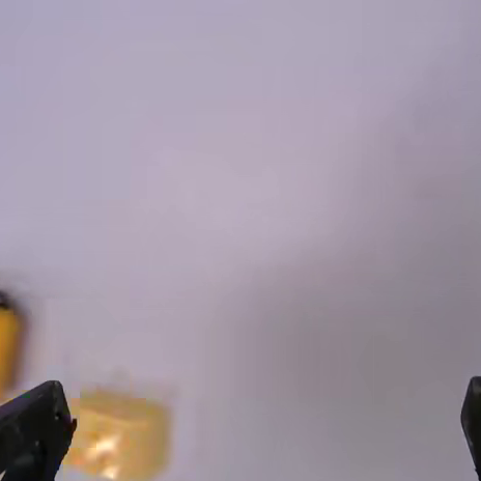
Operator: Is the gap between the fingertips and the yellow block near (120, 443) smaller than 10 centimeters? Return a boolean.
Robot: False
